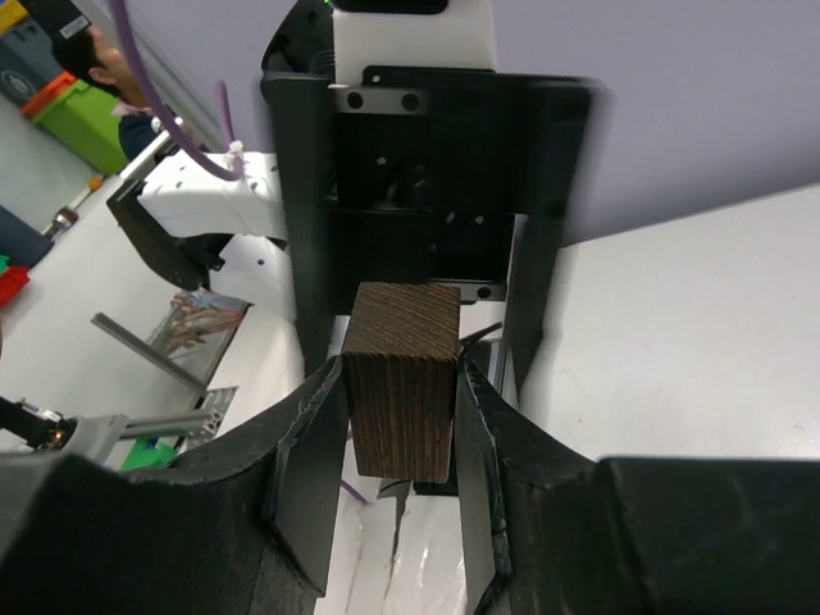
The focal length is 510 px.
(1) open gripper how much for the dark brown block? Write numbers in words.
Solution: Three centimetres.
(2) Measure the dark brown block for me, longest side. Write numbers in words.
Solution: Six centimetres.
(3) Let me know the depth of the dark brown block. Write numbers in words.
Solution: Thirteen centimetres.
